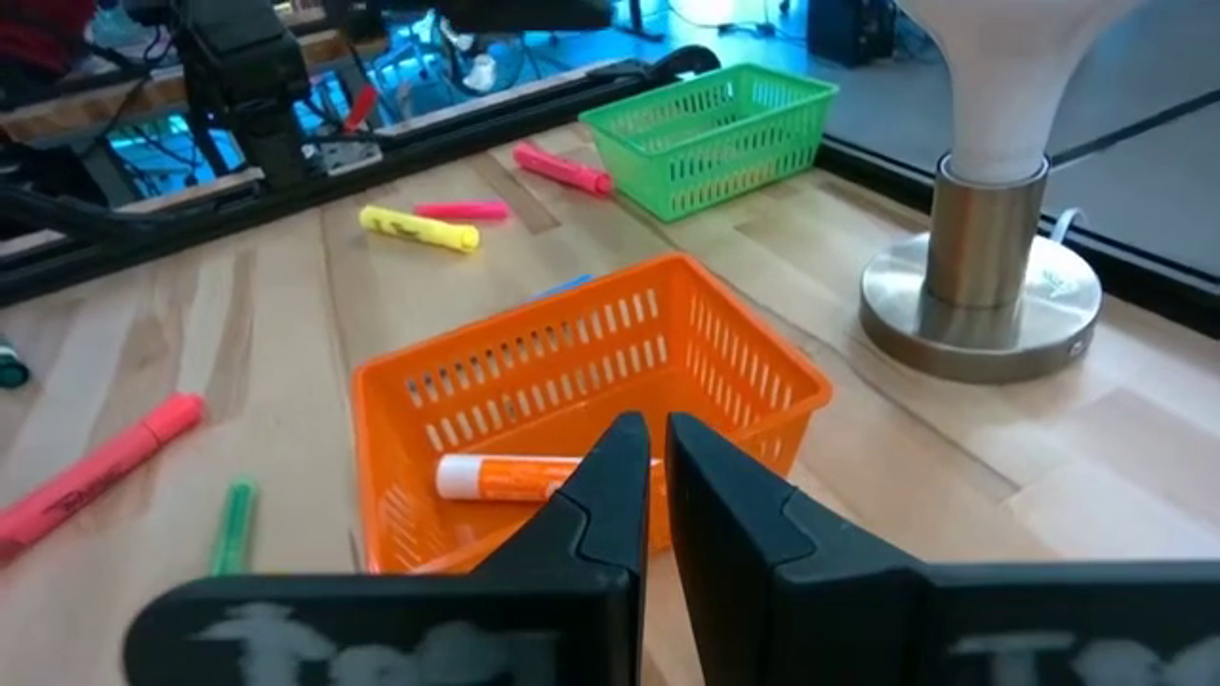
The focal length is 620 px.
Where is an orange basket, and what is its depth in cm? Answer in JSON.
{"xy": [645, 342], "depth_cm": 28.9}
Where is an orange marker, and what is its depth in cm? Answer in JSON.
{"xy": [477, 477], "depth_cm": 24.9}
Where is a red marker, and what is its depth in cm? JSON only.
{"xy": [82, 483], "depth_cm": 29.5}
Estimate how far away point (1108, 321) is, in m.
0.28
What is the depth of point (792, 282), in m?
0.35
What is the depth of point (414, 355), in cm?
25.8
